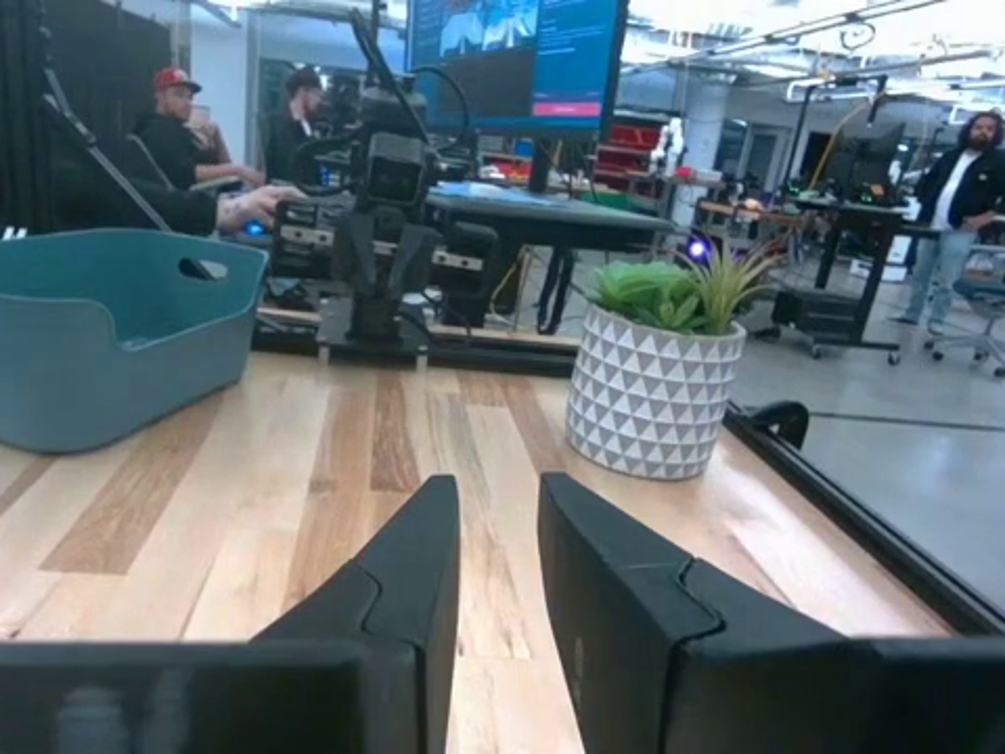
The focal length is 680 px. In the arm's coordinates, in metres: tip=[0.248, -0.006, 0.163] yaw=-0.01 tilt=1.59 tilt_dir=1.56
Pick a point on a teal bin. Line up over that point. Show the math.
Teal bin: at (76, 331)
Going straight down, the gripper lands: below the picture
Gap right in the picture ~ -0.231 m
Gap up in the picture ~ 0.331 m
Picture right, in the arm's axes = (cos(yaw), sin(yaw)) = (cos(-0.01), sin(-0.01)) = (1.000, -0.010)
Picture up, in the arm's axes = (-sin(yaw), cos(yaw)) = (0.010, 1.000)
Move = gap right * picture right + gap up * picture up = -0.231 * (1.000, -0.010) + 0.331 * (0.010, 1.000) = (-0.228, 0.333) m
Goal = tip + move = (0.248, -0.006) + (-0.228, 0.333) = (0.020, 0.327) m
Length of the move = sqrt((-0.228)**2 + 0.333**2) = 0.404 m
Lined up before moving (within 0.02 m)? 0.404 >= 0.02, so no
